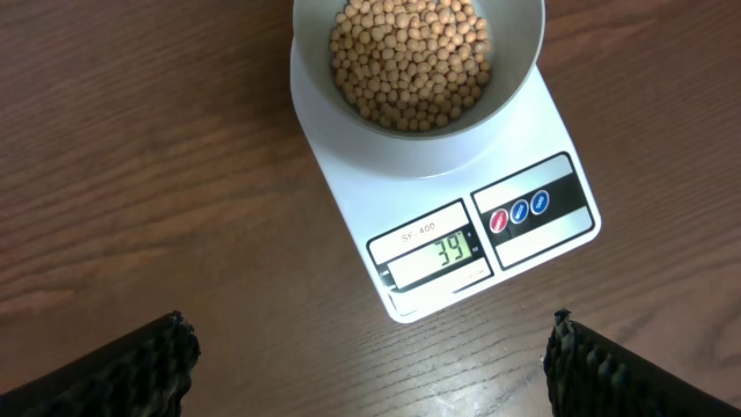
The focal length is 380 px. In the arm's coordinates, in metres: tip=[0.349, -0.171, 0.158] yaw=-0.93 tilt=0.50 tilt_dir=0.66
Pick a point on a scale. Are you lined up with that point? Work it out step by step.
Scale: at (454, 229)
Where the gripper would land: (373, 272)
Offset right in the image ≈ 0.051 m
Offset up in the image ≈ 0.028 m
Image right, in the arm's axes = (cos(yaw), sin(yaw)) = (cos(-0.93), sin(-0.93)) = (0.598, -0.802)
Image up, in the arm's axes = (-sin(yaw), cos(yaw)) = (0.802, 0.598)
Move = offset right × image right + offset up × image up = 0.051 × (0.598, -0.802) + 0.028 × (0.802, 0.598) = (0.053, -0.024) m
Goal = tip + move = (0.349, -0.171) + (0.053, -0.024) = (0.402, -0.195) m
Length of the move = √(0.053² + (-0.024)²) = 0.058 m
Lined up (within 0.02 m)? 0.058 ≥ 0.02, so no
